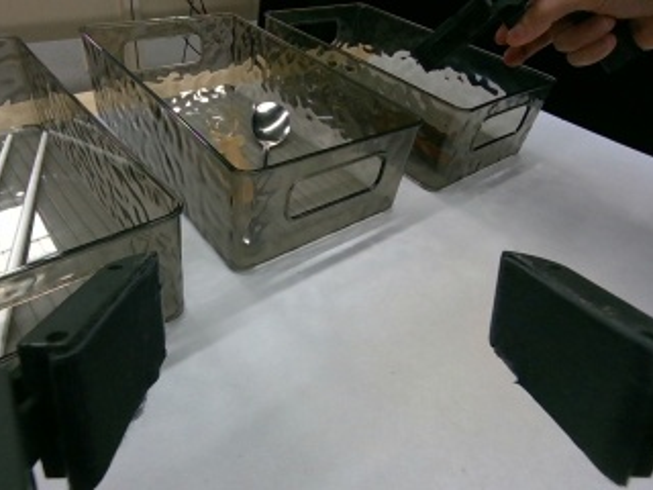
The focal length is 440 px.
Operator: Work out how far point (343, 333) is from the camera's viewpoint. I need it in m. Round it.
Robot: It's roughly 0.26 metres from the lens.
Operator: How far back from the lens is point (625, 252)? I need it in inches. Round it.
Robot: It's 14 inches away.
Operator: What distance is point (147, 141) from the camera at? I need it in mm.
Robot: The depth is 321 millimetres.
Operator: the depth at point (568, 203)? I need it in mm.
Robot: Its depth is about 412 millimetres.
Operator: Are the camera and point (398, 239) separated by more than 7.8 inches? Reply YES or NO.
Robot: YES
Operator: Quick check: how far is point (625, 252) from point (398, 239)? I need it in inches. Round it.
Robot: That's roughly 7 inches.
